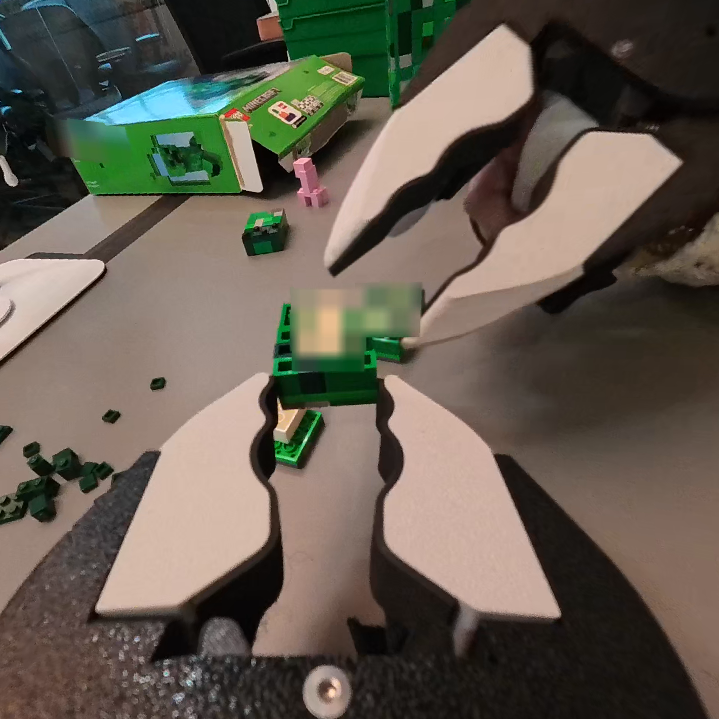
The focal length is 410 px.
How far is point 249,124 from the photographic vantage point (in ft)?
1.41

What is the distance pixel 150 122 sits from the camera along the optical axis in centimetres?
45.4

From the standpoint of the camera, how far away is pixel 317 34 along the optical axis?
2.163 ft

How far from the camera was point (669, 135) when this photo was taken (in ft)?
0.45

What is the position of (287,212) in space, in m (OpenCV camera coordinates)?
(-0.075, -0.139, 0.420)

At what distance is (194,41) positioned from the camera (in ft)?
3.86

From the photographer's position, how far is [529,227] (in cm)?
13.4

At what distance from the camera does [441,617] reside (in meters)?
0.06

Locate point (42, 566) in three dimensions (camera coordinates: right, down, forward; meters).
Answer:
(-0.053, 0.035, 0.059)

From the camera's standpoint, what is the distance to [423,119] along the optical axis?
14.5 centimetres

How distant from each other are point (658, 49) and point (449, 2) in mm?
261

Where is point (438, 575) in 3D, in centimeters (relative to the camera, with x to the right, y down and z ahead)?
(1.3, 3.6, 6.5)

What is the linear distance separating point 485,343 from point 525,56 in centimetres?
13.0

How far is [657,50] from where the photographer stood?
14.0cm

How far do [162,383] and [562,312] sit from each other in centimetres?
24.5

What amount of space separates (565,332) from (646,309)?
0.154 ft
